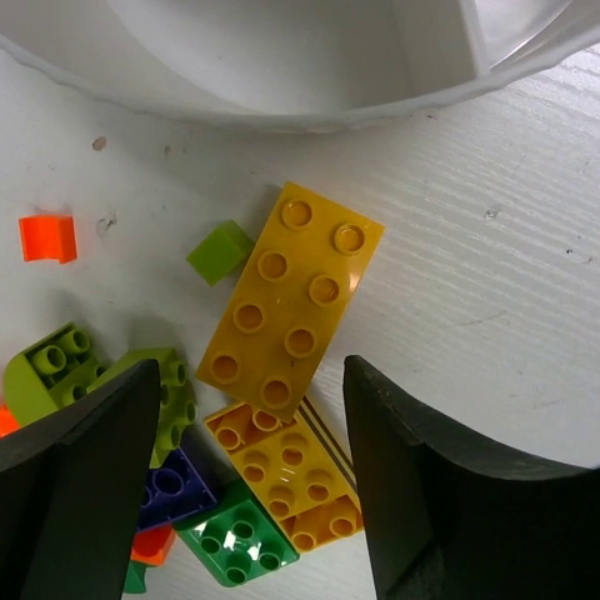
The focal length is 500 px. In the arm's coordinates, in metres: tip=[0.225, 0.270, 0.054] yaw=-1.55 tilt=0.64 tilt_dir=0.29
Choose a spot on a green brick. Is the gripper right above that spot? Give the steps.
Green brick: pixel (225, 249)
Spot straight below the gripper: (251, 367)
Gap right in the image ≈ -0.010 m
Gap up in the image ≈ 0.033 m
Image right, in the arm's axes = (cos(yaw), sin(yaw)) = (cos(-1.55), sin(-1.55)) = (0.021, -1.000)
Image up, in the arm's axes = (-sin(yaw), cos(yaw)) = (1.000, 0.021)
Move = gap right × image right + gap up × image up = -0.010 × (0.021, -1.000) + 0.033 × (1.000, 0.021) = (0.033, 0.011) m
Goal = tip + move = (0.225, 0.270) + (0.033, 0.011) = (0.258, 0.281) m
Length of the move = √(0.033² + 0.011²) = 0.035 m
Lined up (within 0.02 m)? 0.035 ≥ 0.02, so no
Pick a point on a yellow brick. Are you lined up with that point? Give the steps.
Yellow brick: pixel (314, 249)
Spot straight below the gripper: (251, 367)
Gap right in the image ≈ 0.018 m
Gap up in the image ≈ 0.036 m
Image right, in the arm's axes = (cos(yaw), sin(yaw)) = (cos(-1.55), sin(-1.55)) = (0.021, -1.000)
Image up, in the arm's axes = (-sin(yaw), cos(yaw)) = (1.000, 0.021)
Move = gap right × image right + gap up × image up = 0.018 × (0.021, -1.000) + 0.036 × (1.000, 0.021) = (0.036, -0.017) m
Goal = tip + move = (0.225, 0.270) + (0.036, -0.017) = (0.261, 0.253) m
Length of the move = √(0.036² + (-0.017)²) = 0.040 m
Lined up (within 0.02 m)? 0.040 ≥ 0.02, so no
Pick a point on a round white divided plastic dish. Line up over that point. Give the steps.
Round white divided plastic dish: pixel (279, 65)
Spot straight below the gripper: (251, 367)
Gap right in the image ≈ 0.005 m
Gap up in the image ≈ 0.088 m
Image right, in the arm's axes = (cos(yaw), sin(yaw)) = (cos(-1.55), sin(-1.55)) = (0.021, -1.000)
Image up, in the arm's axes = (-sin(yaw), cos(yaw)) = (1.000, 0.021)
Move = gap right × image right + gap up × image up = 0.005 × (0.021, -1.000) + 0.088 × (1.000, 0.021) = (0.088, -0.003) m
Goal = tip + move = (0.225, 0.270) + (0.088, -0.003) = (0.313, 0.267) m
Length of the move = √(0.088² + (-0.003)²) = 0.088 m
Lined up already (within 0.02 m)? 0.088 ≥ 0.02, so no
